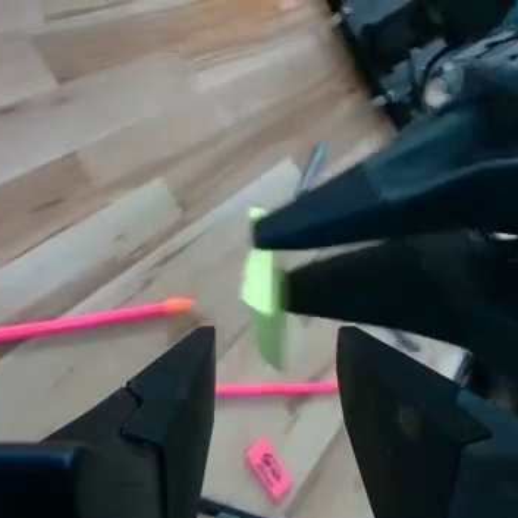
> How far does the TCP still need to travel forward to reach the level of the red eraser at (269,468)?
19.3 cm.
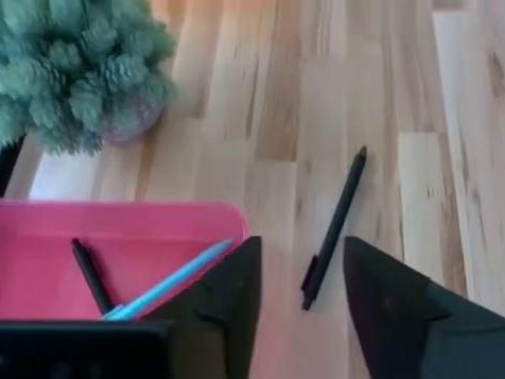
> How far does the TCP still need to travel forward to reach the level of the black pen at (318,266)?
13.8 cm.
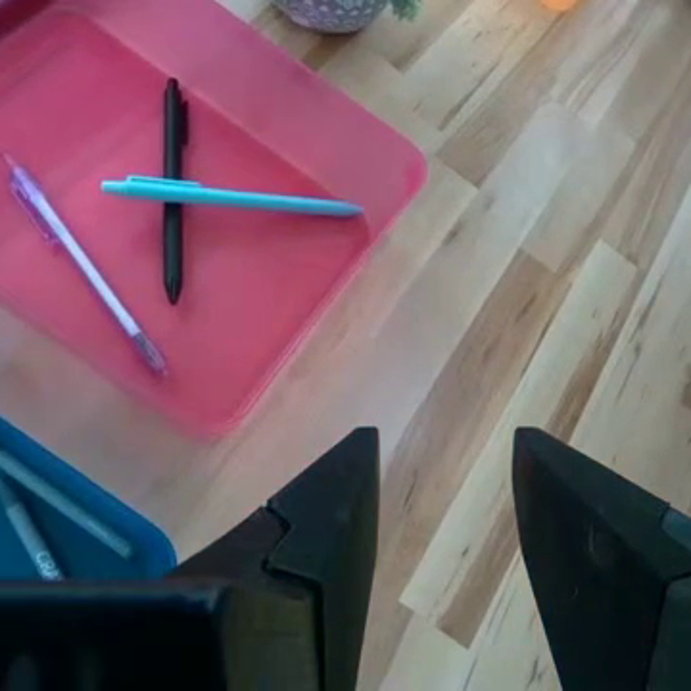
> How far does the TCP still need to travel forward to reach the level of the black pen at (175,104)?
29.6 cm.
